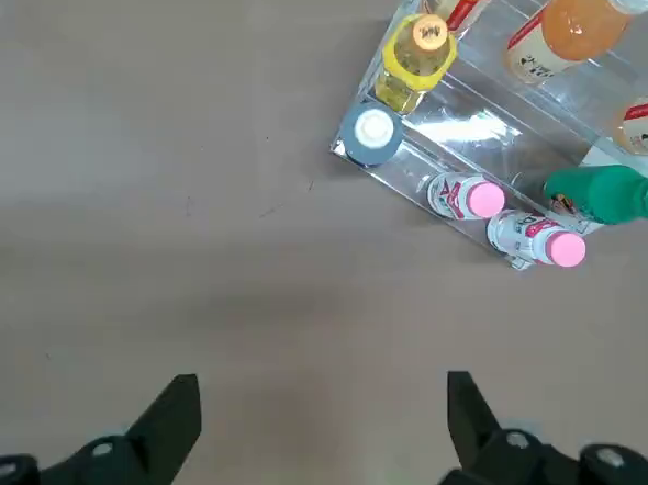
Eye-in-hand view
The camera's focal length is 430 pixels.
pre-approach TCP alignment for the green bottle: 277 mm right, 55 mm up
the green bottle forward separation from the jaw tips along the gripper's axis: 284 mm
